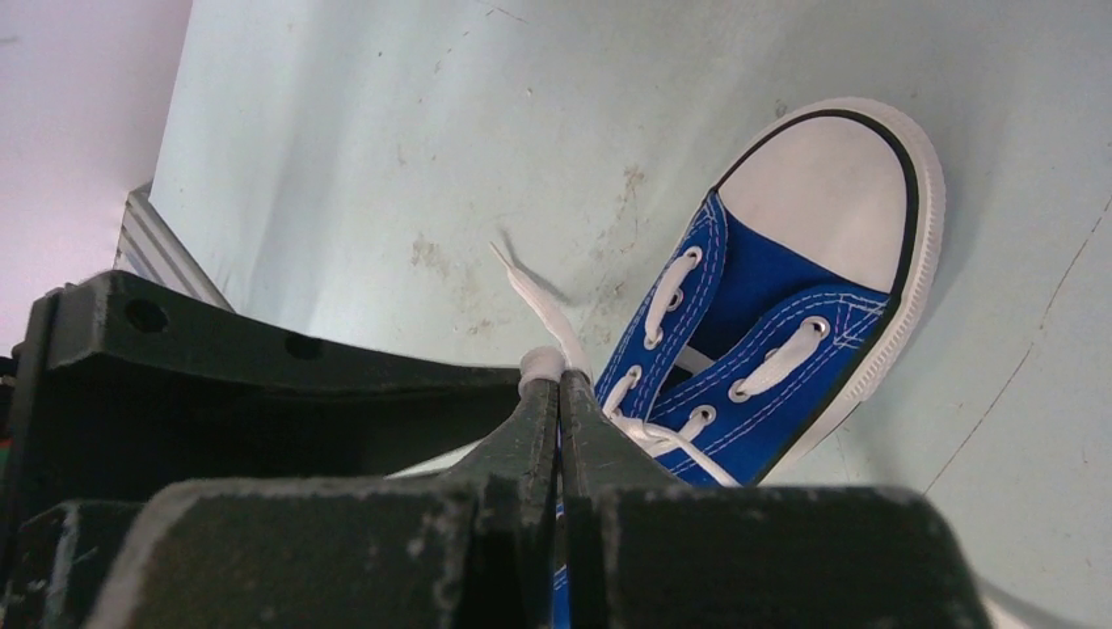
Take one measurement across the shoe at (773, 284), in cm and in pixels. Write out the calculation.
Physical size ≈ 8.5 cm
Edges: (686, 232), (894, 358)
Size in the image = √((894 − 686)² + (358 − 232)²) = 243 px
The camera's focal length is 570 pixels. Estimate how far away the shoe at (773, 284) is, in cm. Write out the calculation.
Distance from the camera = focal length × physical size / size in the image = 570 × 8.5 / 243 = 19.9 cm
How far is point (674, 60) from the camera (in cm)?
25.7
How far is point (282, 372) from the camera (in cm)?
12.6
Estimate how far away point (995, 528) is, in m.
0.196
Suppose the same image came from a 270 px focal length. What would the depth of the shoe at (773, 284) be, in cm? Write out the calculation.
Distance from the camera = focal length × physical size / size in the image = 270 × 8.5 / 243 = 9.4 cm
